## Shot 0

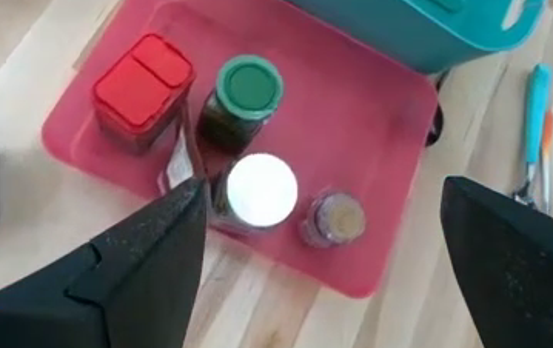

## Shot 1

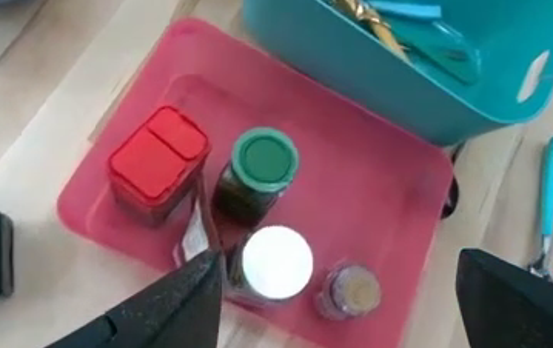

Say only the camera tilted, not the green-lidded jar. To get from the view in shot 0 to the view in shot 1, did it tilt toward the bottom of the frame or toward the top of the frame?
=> Toward the top of the frame
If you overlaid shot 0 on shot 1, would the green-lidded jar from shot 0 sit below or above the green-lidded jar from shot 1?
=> Above
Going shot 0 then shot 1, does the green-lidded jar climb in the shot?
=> No
